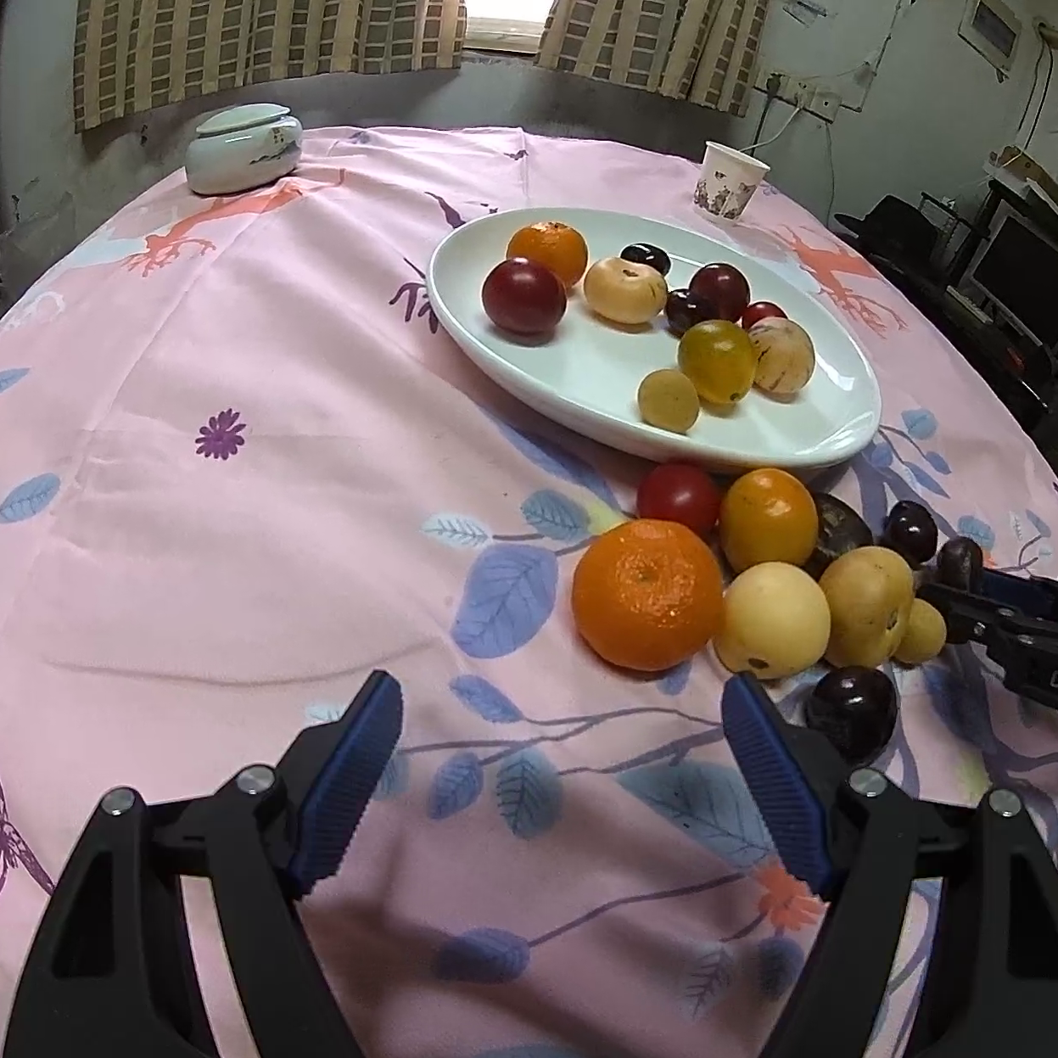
(1) Looking at the orange seen at (646,599), how wide is it? A rough figure will do. Spell it out.
Solution: four centimetres
(2) Which lies at a shorter distance from the camera: the white plate or the orange seen at (646,599)?
Solution: the orange
(3) How far is the paper cup seen at (731,174) located from the orange seen at (646,599)? A rough figure will do. Spell it out.
Solution: fifty centimetres
(4) How far from the camera would you say the paper cup is? A rough figure will do. Spell it out.
Solution: forty-two centimetres
